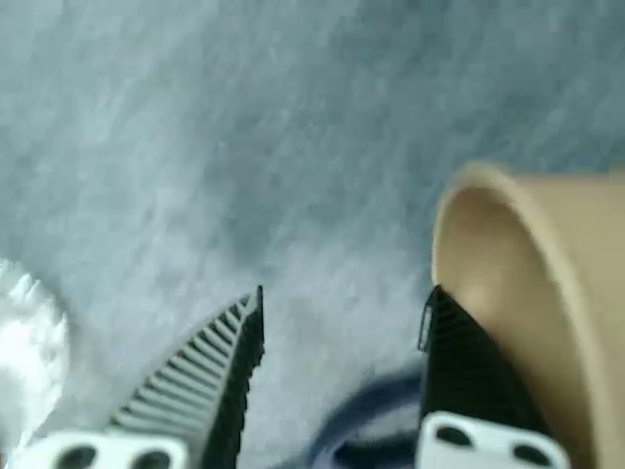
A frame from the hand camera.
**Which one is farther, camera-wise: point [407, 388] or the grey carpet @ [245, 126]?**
Point [407, 388] is further away.

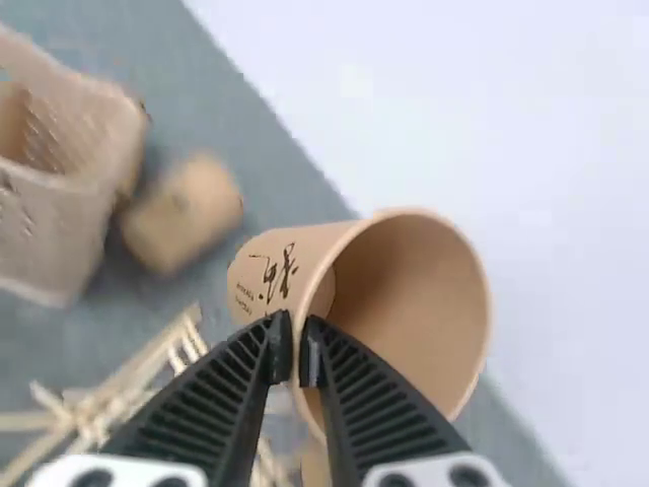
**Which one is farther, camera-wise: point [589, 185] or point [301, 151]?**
Point [301, 151] is further away.

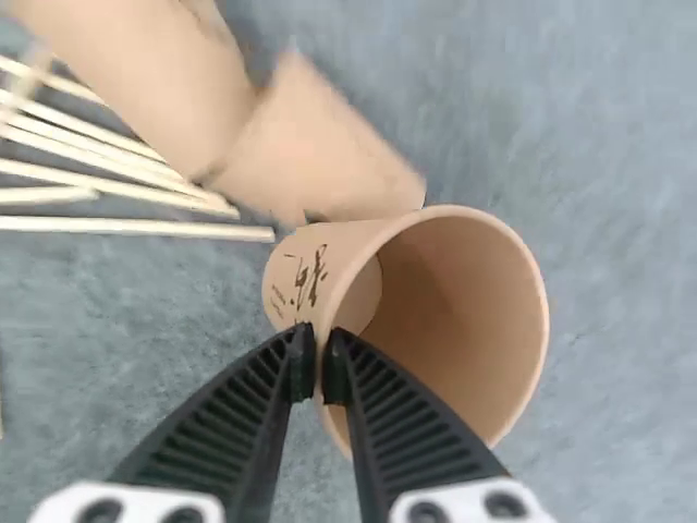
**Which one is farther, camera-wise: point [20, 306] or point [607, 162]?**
Point [607, 162] is further away.

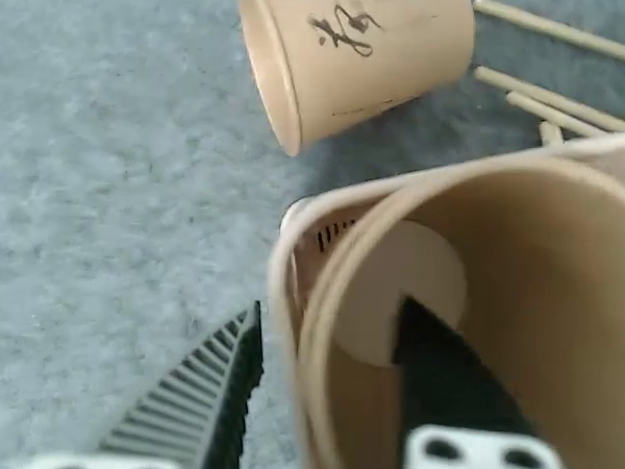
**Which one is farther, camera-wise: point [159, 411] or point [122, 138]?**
Point [122, 138] is further away.

